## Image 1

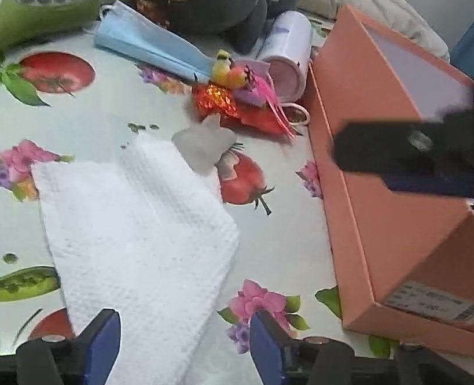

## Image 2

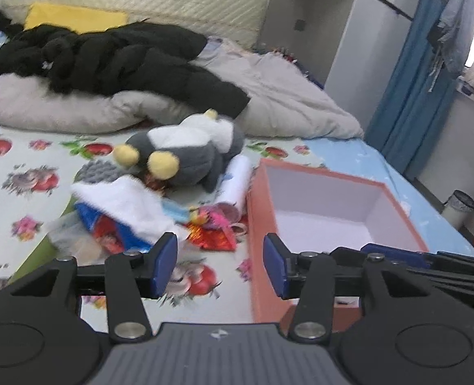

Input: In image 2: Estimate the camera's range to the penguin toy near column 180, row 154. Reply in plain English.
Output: Looks like 55.5 centimetres.
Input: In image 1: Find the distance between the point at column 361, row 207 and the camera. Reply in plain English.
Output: Depth: 31.4 centimetres.
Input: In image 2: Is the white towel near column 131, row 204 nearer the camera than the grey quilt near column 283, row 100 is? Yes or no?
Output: Yes
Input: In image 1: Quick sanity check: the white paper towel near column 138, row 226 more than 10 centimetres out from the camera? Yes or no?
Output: Yes
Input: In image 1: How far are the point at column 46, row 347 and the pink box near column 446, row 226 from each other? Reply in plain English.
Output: Just about 21.1 centimetres.
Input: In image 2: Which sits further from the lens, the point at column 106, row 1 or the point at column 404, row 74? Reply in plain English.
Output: That would be the point at column 404, row 74.
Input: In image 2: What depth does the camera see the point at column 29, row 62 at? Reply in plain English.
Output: The point at column 29, row 62 sits about 70.5 centimetres away.
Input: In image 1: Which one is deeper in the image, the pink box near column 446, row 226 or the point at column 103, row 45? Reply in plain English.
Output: The point at column 103, row 45 is farther.
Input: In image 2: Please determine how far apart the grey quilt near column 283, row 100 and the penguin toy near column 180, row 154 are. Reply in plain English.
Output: I'd say 63.9 centimetres.
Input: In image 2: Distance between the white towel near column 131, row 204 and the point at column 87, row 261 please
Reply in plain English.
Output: Looks like 11.7 centimetres.
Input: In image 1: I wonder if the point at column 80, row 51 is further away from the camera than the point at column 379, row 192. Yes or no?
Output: Yes
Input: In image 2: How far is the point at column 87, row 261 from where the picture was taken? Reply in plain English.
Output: About 41.1 centimetres from the camera.
